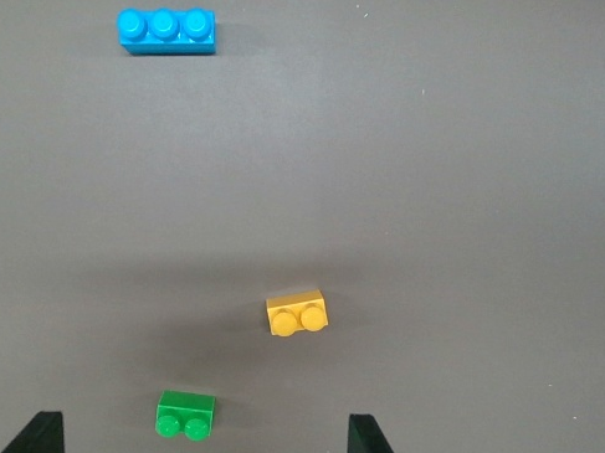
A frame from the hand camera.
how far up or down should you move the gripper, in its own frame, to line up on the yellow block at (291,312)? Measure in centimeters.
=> down 4.1 cm
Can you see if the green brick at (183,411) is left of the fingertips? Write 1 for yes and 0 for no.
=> 1
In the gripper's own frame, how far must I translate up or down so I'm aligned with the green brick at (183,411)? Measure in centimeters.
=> down 16.0 cm
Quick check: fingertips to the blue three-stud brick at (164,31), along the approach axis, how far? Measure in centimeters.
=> 32.1 cm
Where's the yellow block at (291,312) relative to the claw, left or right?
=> right
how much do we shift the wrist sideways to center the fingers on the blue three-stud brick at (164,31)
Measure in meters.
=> left 0.062 m
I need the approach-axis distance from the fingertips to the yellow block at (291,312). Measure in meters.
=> 0.342 m
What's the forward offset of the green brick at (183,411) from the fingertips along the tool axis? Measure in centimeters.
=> 36.1 cm
